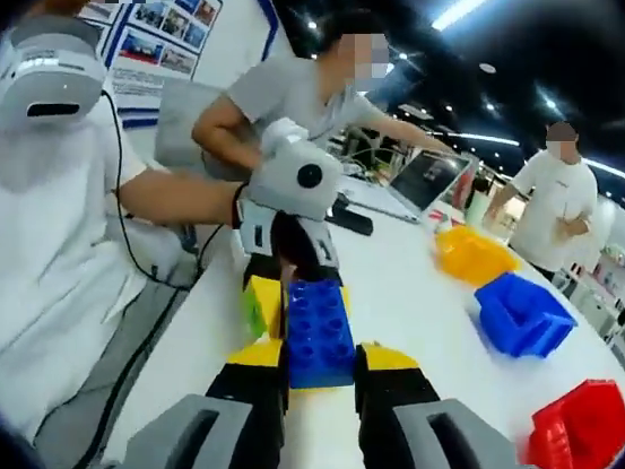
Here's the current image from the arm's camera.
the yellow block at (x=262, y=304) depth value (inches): 5.3
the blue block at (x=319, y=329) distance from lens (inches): 4.1
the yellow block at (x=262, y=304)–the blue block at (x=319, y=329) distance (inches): 1.7
